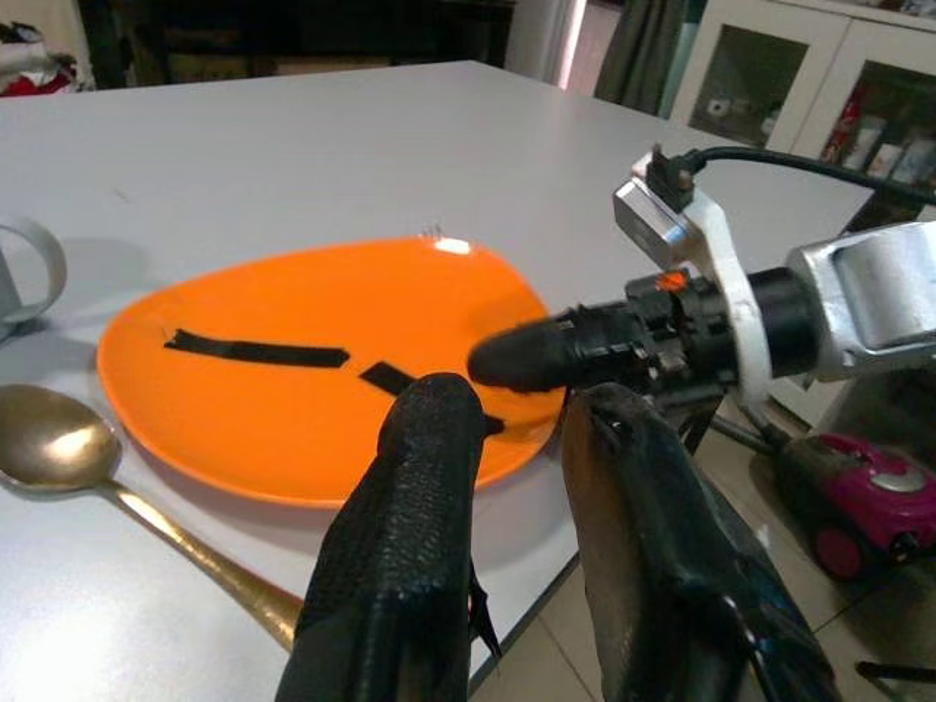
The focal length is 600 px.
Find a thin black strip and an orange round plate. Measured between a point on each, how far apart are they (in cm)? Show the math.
Thin black strip: at (313, 357), depth: about 31.7 cm
Orange round plate: at (454, 281), depth: about 37.2 cm
Difference across the image: about 8.6 cm
Depth difference = 37.2 - 31.7 = 5.5 cm
Total distance = sqrt(difference across the image^2 + depth difference^2) = sqrt(8.6^2 + 5.5^2) = 10.2 cm
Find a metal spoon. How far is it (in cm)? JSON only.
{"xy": [60, 446], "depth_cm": 24.8}
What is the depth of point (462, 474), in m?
0.072
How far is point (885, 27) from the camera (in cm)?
122.2
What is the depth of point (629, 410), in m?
0.084
